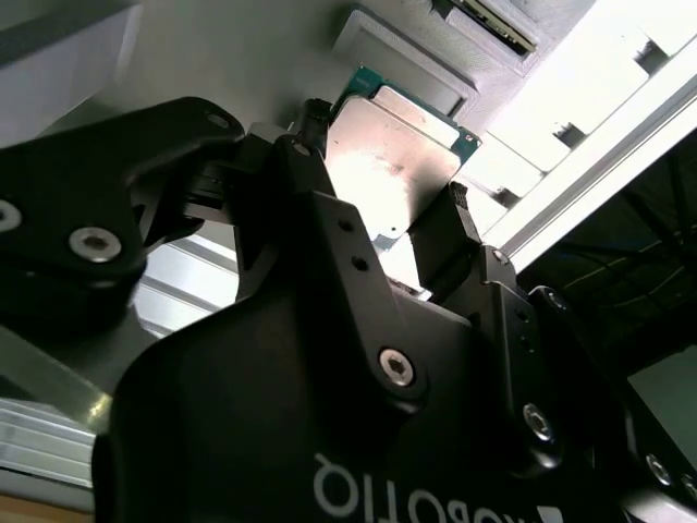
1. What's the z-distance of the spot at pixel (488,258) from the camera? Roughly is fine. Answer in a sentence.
It's 12 centimetres away.
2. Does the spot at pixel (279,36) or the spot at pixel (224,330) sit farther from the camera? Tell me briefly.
Farther: the spot at pixel (279,36)
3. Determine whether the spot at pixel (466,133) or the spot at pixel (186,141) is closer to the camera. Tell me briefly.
Should be the spot at pixel (186,141).
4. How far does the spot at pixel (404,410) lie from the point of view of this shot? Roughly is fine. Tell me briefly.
Estimated at 6 centimetres.
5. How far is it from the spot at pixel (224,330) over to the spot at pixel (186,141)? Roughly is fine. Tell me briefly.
~5 centimetres
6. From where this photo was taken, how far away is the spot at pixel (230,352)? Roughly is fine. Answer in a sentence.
The spot at pixel (230,352) sits about 7 centimetres away.
